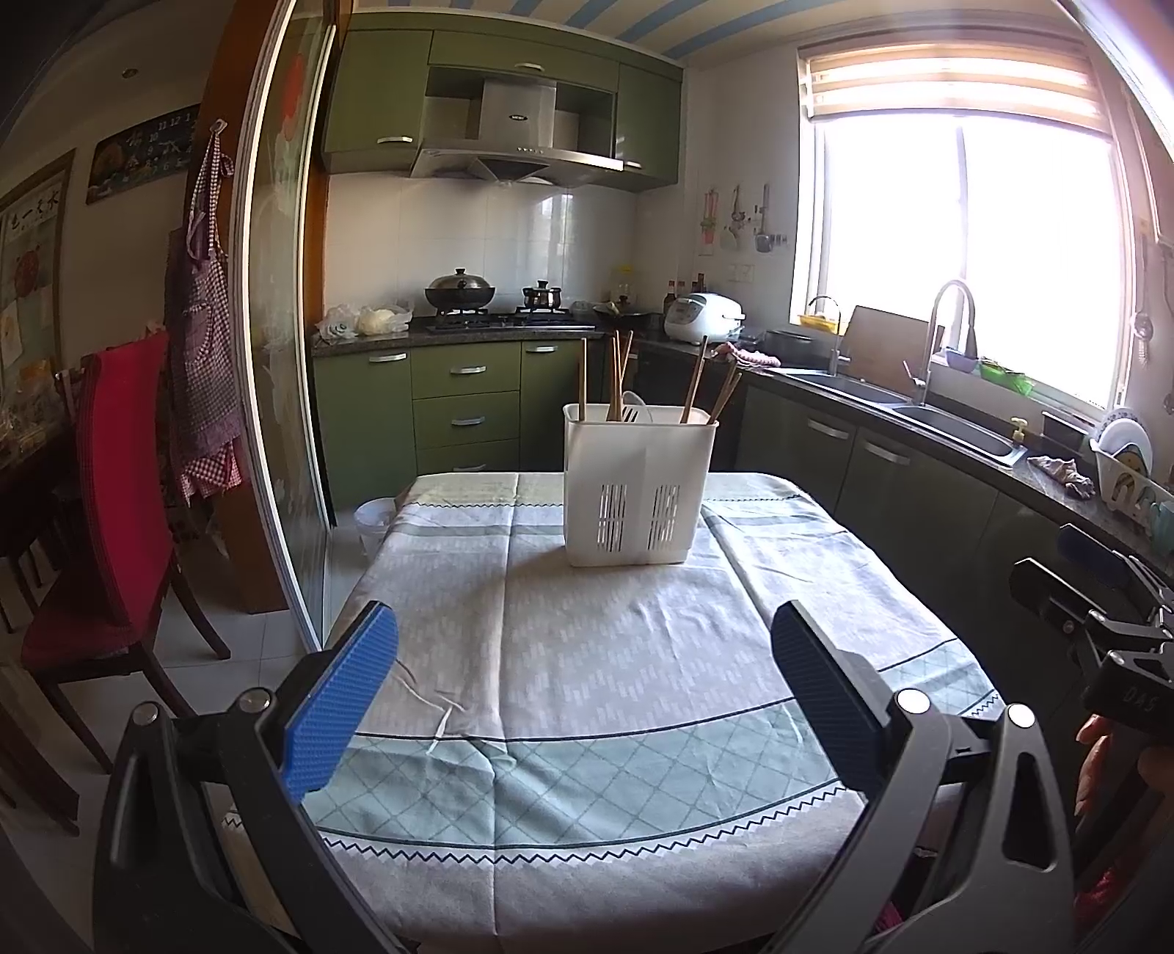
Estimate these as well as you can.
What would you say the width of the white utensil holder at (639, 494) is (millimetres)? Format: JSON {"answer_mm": 137}
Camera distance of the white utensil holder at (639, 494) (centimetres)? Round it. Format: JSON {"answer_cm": 43}
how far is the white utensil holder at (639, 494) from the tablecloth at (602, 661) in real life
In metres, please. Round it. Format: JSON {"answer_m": 0.16}
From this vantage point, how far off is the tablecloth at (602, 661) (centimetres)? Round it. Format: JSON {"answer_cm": 34}
